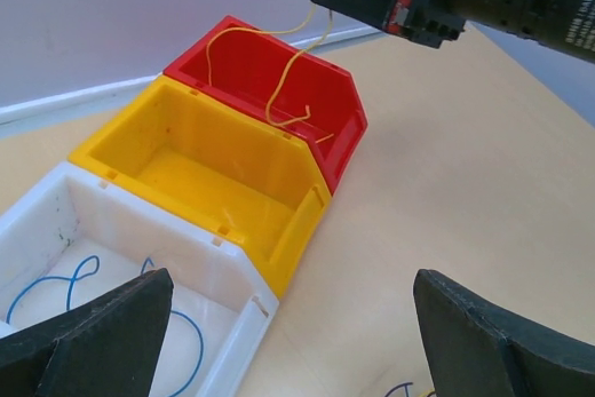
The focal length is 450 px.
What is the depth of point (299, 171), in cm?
39.4
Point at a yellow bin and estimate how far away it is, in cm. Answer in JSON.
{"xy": [244, 180], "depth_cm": 43.0}
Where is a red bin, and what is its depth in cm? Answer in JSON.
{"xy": [250, 62], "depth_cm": 47.3}
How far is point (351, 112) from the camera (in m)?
0.474
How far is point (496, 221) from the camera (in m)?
0.503
